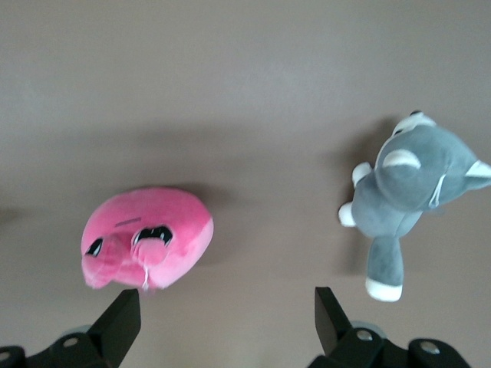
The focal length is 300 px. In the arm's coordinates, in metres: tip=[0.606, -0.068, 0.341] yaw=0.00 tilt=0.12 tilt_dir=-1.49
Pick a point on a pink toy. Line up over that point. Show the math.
Pink toy: pixel (146, 237)
Going straight down, the gripper lands at: (236, 172)
Offset right in the image ≈ -0.100 m
Offset up in the image ≈ -0.039 m
Image right, in the arm's axes = (cos(yaw), sin(yaw)) = (cos(0.00), sin(0.00)) = (1.000, 0.000)
Image up, in the arm's axes = (-sin(yaw), cos(yaw)) = (0.000, 1.000)
Move = offset right * image right + offset up * image up = -0.100 * (1.000, 0.000) + (-0.039) * (0.000, 1.000) = (-0.100, -0.039) m
New position = tip + move = (0.606, -0.068) + (-0.100, -0.039) = (0.506, -0.107) m
Distance to move = sqrt((-0.100)^2 + (-0.039)^2) = 0.107 m
Lined up already (within 0.02 m)? 0.107 >= 0.02, so no
